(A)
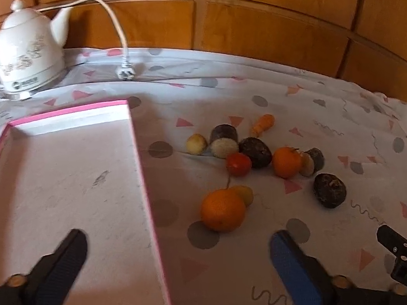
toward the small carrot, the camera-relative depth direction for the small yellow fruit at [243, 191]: farther
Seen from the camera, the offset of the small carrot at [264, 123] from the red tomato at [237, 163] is 64mm right, 60mm up and 78mm forward.
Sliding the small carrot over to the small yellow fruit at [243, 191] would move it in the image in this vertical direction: down.
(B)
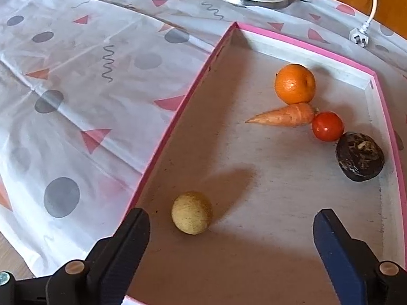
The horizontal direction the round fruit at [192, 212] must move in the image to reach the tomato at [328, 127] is right.
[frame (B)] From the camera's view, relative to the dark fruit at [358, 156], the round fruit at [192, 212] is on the left.
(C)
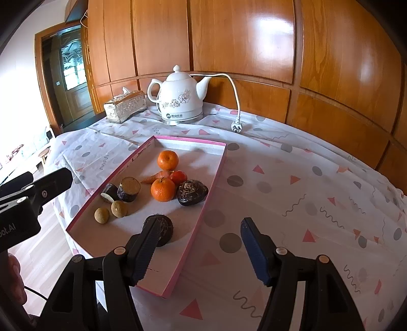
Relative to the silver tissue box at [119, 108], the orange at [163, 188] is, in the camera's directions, 275mm right, 298mm down and 304mm back.
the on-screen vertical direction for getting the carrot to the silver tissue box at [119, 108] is up
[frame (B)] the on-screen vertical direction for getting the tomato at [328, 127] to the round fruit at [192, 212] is down
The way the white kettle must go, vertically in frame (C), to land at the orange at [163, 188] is down.
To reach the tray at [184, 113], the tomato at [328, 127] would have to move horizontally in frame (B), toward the left.
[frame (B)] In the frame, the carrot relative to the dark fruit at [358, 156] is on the left.
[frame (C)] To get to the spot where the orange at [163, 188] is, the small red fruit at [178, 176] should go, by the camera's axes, 19mm left, 18mm down and 32mm back.
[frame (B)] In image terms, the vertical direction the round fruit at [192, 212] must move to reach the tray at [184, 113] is up.
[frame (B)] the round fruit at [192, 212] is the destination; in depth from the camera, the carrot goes closer
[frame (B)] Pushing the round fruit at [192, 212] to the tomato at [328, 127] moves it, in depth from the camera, farther
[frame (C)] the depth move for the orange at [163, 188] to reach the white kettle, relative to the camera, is farther
